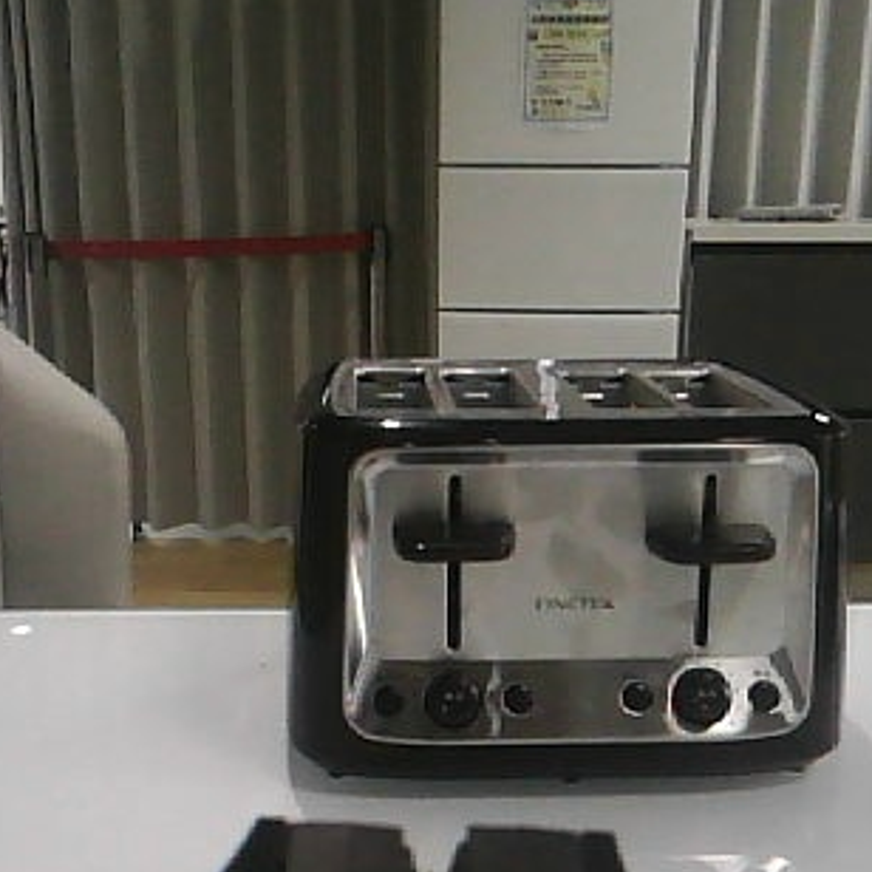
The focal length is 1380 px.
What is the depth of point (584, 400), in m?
0.69
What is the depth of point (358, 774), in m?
0.66
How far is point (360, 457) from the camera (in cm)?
61.2
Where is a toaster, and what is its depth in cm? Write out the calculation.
Location: (567, 567)
Edges: (298, 569), (842, 569)
Size in pixels = 842 - 298 = 544 px
Real size ≈ 24.6 cm
Depth = focal length * real size / size in pixels = 1380 * 24.6 / 544 = 62.4 cm
